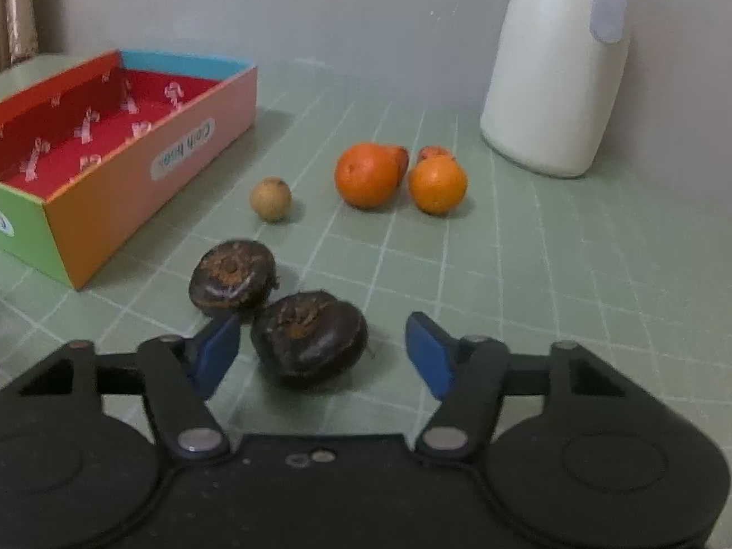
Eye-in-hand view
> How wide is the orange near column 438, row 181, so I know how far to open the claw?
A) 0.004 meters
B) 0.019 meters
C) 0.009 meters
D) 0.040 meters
D
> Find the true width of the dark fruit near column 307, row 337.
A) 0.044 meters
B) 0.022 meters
A
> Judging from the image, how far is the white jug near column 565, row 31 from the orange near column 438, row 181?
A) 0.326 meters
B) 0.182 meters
B
